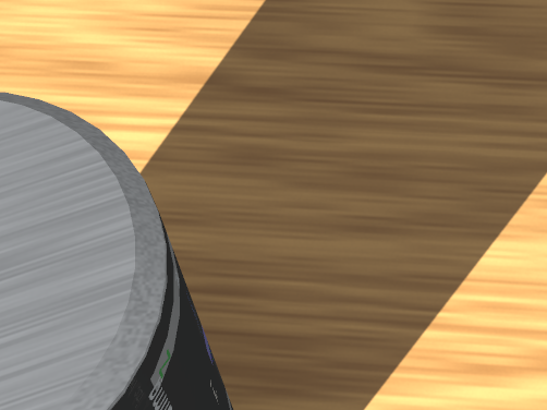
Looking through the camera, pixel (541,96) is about 374 millimetres away.
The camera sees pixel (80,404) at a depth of 228 millimetres.
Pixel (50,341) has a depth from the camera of 233 millimetres.
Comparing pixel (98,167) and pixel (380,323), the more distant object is pixel (380,323).
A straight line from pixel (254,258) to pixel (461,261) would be 49 millimetres long.
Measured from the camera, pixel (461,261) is 354 millimetres away.
